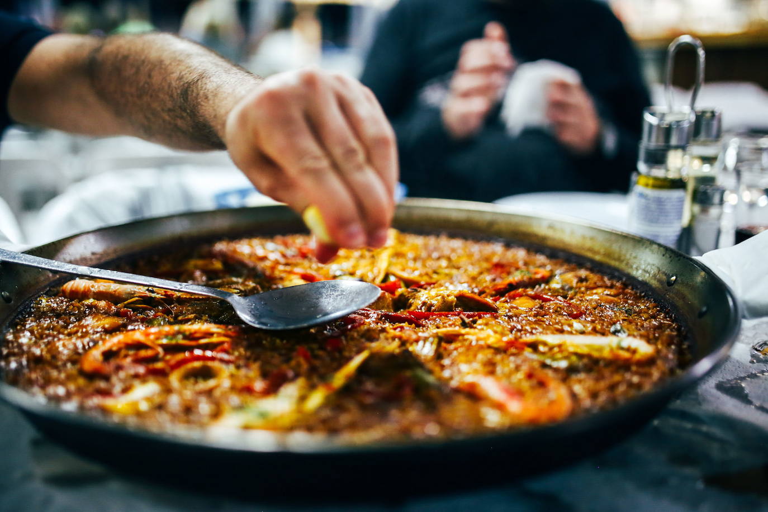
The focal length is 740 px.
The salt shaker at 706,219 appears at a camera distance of 30in.
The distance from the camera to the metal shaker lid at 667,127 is 29in.
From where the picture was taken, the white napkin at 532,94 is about 45in away.
